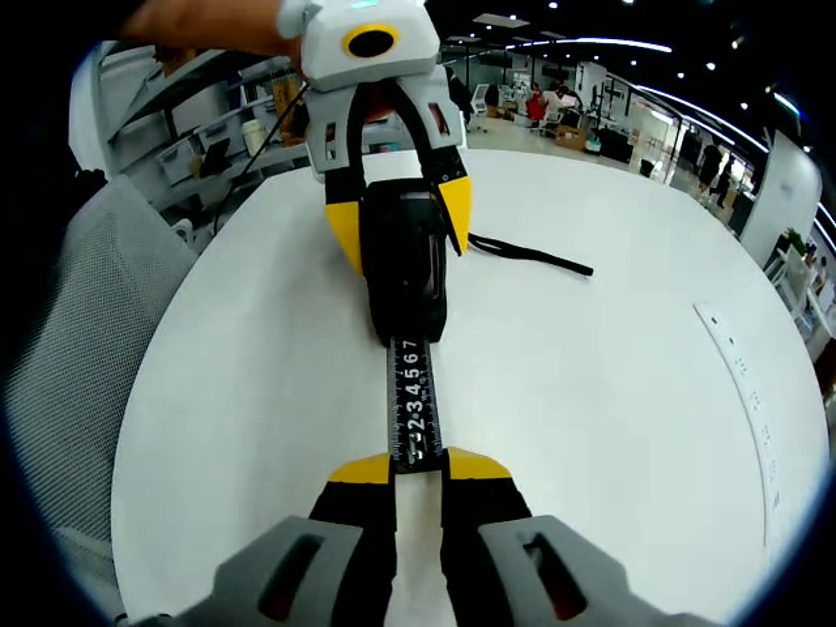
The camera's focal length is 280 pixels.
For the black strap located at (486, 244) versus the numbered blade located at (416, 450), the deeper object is the black strap.
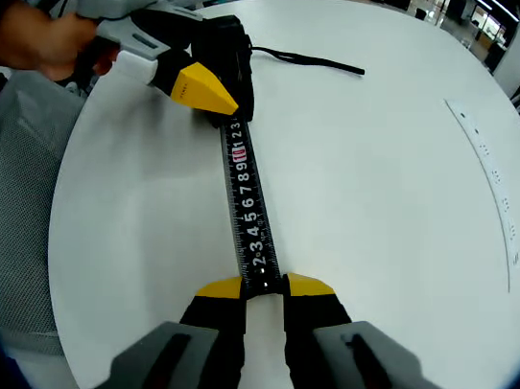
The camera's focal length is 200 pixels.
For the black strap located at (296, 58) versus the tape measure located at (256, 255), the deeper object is the black strap.
